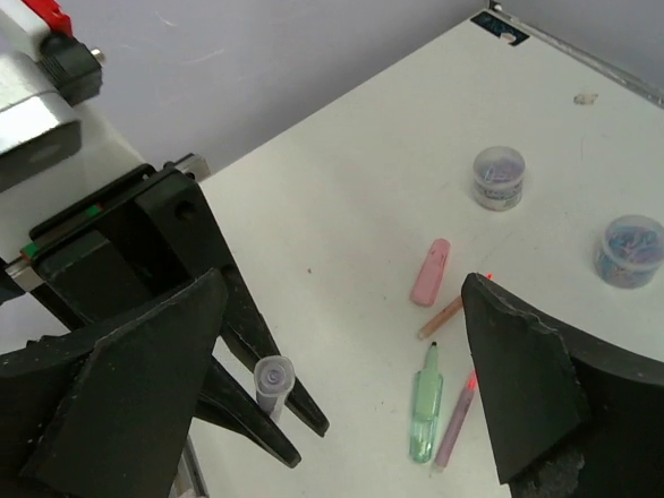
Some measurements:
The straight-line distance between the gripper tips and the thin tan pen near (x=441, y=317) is 353 mm.
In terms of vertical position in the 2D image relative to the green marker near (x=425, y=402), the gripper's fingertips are further up.
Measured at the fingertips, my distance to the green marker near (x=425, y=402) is 328 mm.
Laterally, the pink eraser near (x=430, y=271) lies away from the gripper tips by 83 mm to the right.
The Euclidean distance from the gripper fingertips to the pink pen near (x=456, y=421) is 337 mm.
